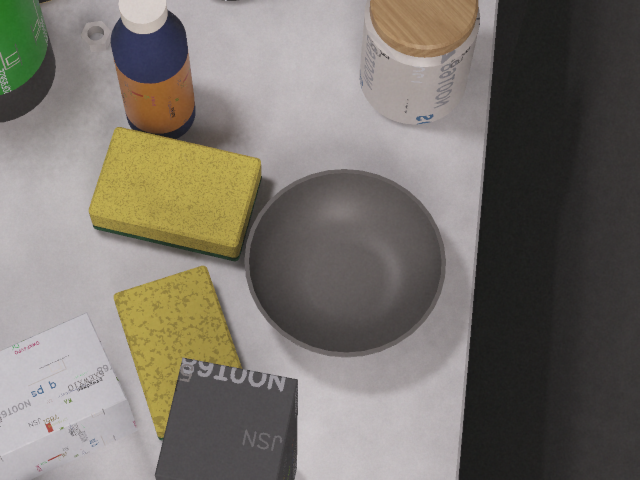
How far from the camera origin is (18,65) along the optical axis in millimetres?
1062

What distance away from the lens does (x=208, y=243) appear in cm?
106.0

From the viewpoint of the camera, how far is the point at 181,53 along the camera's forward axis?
1.022 metres

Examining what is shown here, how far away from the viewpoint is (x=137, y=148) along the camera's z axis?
1080 mm

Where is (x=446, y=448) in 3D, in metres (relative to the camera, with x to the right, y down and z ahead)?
(0.084, 0.138, 1.033)

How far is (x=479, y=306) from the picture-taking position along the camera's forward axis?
192.7cm

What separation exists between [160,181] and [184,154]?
0.085ft

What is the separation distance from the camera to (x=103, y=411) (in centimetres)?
96.5

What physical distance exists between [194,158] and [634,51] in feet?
1.024

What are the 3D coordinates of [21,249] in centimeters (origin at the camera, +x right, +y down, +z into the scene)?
(-20.8, 0.7, 108.2)

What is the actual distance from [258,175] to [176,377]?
156 mm

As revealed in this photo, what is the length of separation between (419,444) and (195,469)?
0.820ft

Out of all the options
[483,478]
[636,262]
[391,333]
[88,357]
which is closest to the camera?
[636,262]

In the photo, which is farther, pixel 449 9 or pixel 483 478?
pixel 483 478

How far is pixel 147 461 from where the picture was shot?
1.027m

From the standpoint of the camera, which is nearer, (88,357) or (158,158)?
(88,357)

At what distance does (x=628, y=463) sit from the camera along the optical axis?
32.19 inches

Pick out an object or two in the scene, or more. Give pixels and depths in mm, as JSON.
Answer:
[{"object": "sponge", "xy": [176, 193], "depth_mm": 1068}]
